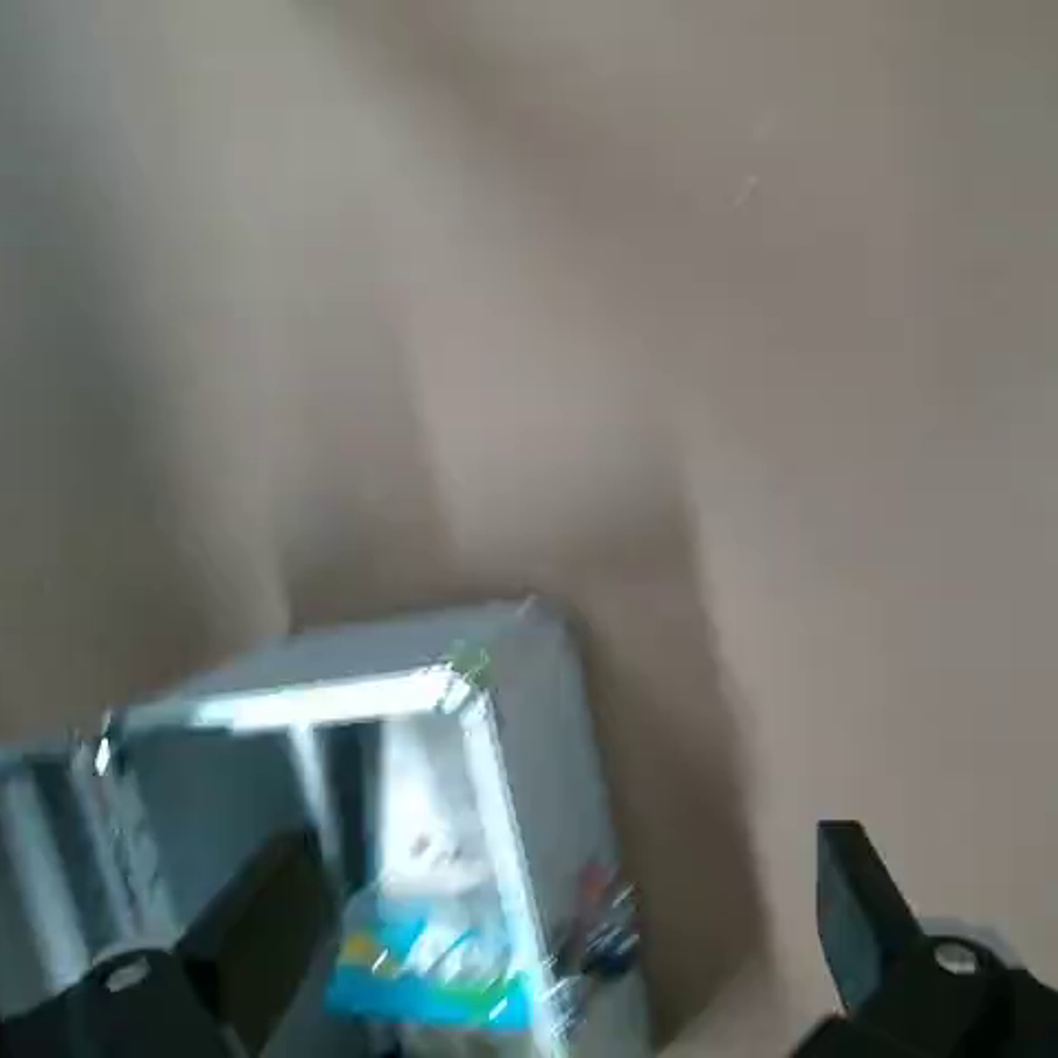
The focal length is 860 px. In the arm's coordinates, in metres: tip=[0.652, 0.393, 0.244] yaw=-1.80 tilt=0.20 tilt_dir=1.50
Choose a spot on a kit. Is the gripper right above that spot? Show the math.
Kit: at (536, 726)
Spot straight below the gripper: (711, 577)
Gap right in the picture ≈ -0.060 m
Gap up in the picture ≈ -0.047 m
Picture right, in the arm's axes = (cos(yaw), sin(yaw)) = (cos(-1.80), sin(-1.80)) = (-0.227, -0.974)
Picture up, in the arm's axes = (-sin(yaw), cos(yaw)) = (0.974, -0.227)
Move = gap right · picture right + gap up · picture up = -0.060 · (-0.227, -0.974) + (-0.047) · (0.974, -0.227) = (-0.032, 0.069) m
Goal = tip + move = (0.652, 0.393) + (-0.032, 0.069) = (0.620, 0.462) m
Length of the move = √((-0.032)² + 0.069²) = 0.076 m
Lined up (within 0.02 m)? 0.076 ≥ 0.02, so no
